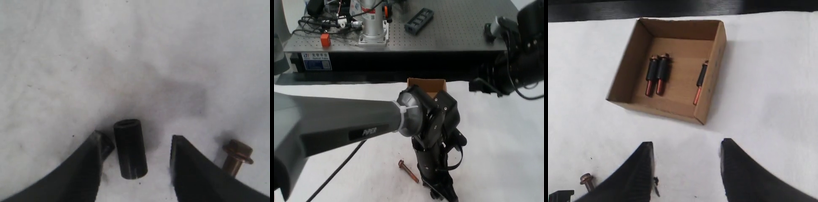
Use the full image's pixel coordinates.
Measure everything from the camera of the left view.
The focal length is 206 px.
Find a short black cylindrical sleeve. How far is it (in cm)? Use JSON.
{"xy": [130, 148], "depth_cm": 13.1}
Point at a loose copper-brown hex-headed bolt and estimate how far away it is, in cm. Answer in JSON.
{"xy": [236, 157], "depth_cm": 14.4}
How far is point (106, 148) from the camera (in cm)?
13.2
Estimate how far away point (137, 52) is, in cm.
14.1
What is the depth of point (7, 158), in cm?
13.8
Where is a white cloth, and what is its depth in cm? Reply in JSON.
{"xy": [127, 50], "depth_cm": 14.0}
